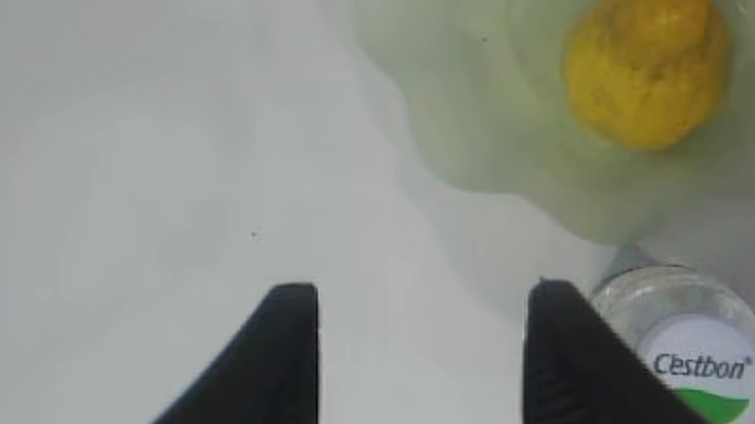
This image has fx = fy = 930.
Q1. What vertical offset, in the gripper frame, lies between the bottle cap and the gripper's approach axis? Measure in inches. Roughly is fine.
A1. 3 down

Q2. How far left/right must the TCP travel to sit in line with the bottle cap? Measure in inches. Roughly is fine.
A2. 3 to the right

Q3. What distance is the plate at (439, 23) from the camera at? Measure in inches. Roughly is fine. Number only.
A3. 17

Q4. Tool tip moves 2 inches along its heading. Still short of the bottle cap afterwards? Reply YES or NO.
A4. YES

Q5. lateral offset of the pear from the gripper fingers? Measure in inches. Roughly is fine.
A5. 4 to the right

Q6. How far is it, along the gripper's heading, from the fingertips to the pear? Measure in inches. Roughly is fine. Number only.
A6. 10

